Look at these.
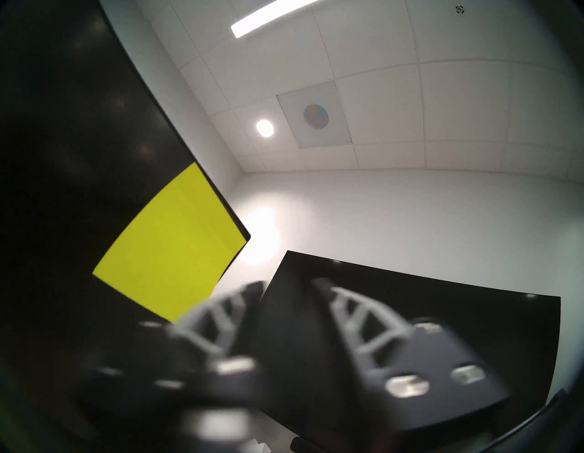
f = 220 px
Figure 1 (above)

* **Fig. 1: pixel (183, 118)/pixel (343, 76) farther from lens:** pixel (183, 118)
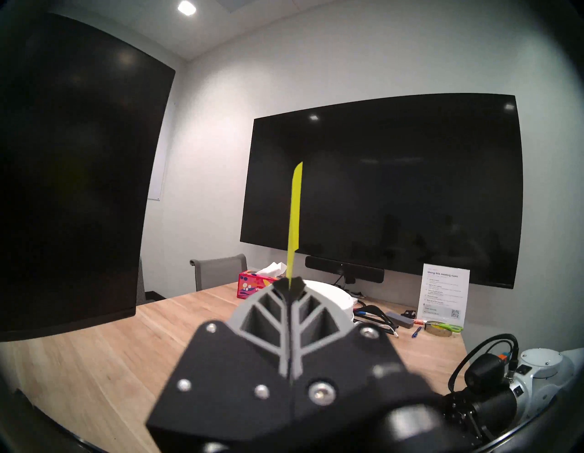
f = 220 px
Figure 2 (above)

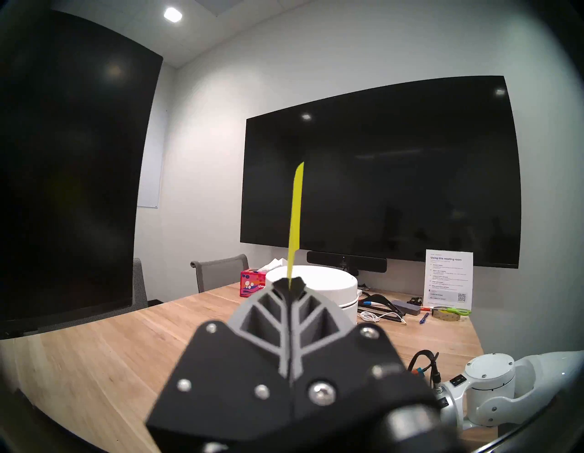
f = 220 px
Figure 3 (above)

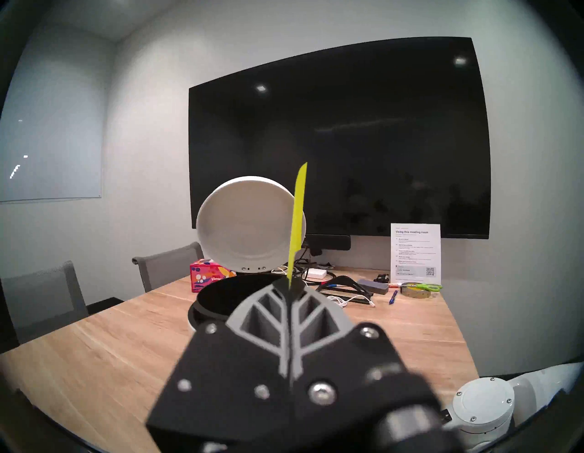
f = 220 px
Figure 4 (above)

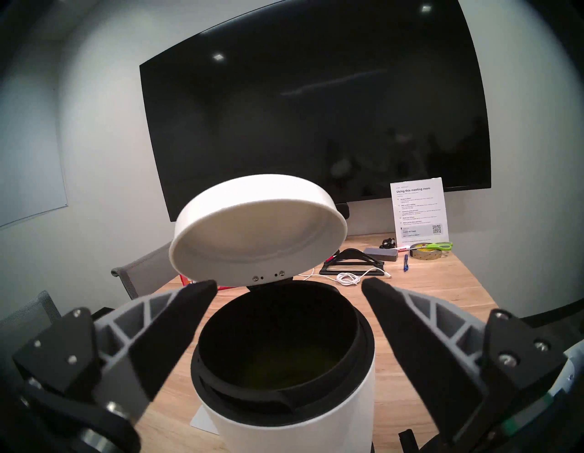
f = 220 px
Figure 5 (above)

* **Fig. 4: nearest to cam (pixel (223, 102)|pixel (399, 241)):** pixel (399, 241)
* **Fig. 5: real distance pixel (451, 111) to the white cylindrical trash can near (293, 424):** 1.1m
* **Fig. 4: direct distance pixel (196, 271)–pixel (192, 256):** 0.4m
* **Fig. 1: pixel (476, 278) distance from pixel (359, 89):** 1.5m
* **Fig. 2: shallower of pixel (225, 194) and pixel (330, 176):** pixel (330, 176)
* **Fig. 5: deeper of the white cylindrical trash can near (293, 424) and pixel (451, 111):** pixel (451, 111)
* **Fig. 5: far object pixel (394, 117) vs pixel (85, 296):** pixel (85, 296)
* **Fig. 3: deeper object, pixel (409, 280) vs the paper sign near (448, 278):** pixel (409, 280)
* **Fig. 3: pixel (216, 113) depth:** 2.1m
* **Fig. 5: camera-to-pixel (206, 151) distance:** 1.1m
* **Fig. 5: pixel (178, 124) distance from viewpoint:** 1.1m
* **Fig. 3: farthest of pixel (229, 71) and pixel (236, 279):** pixel (229, 71)
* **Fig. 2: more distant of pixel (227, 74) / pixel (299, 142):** pixel (227, 74)
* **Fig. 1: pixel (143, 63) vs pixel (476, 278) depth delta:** 0.8m
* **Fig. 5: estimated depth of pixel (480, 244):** 1.0m
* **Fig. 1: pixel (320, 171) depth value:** 2.5m
